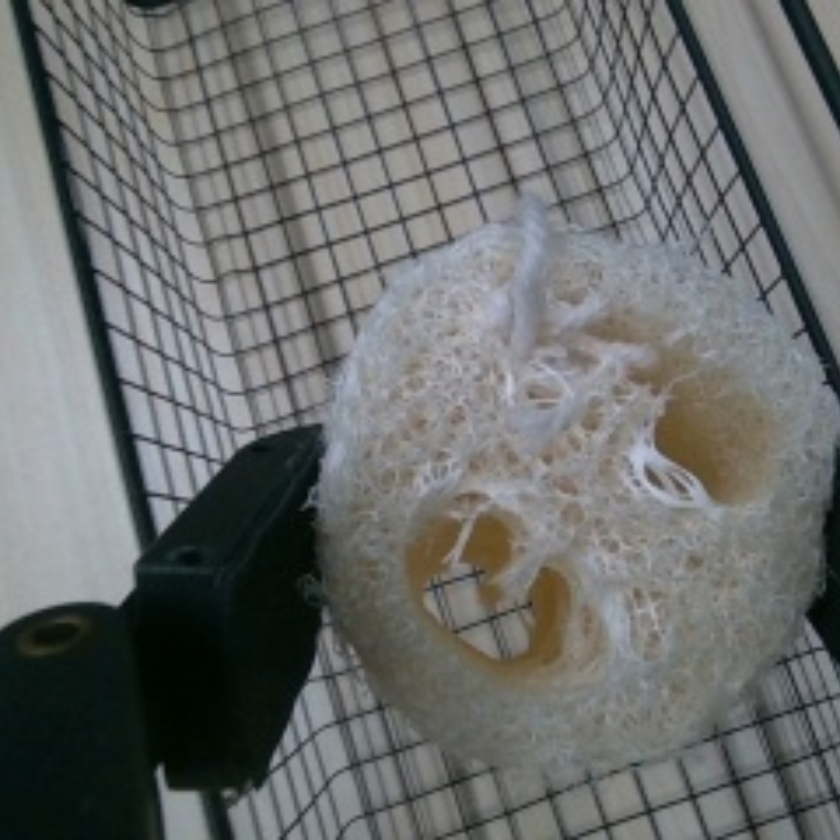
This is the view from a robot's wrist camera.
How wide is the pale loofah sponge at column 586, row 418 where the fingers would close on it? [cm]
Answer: Best guess: 5.4 centimetres.
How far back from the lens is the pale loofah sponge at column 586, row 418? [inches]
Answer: Close to 2.8 inches.
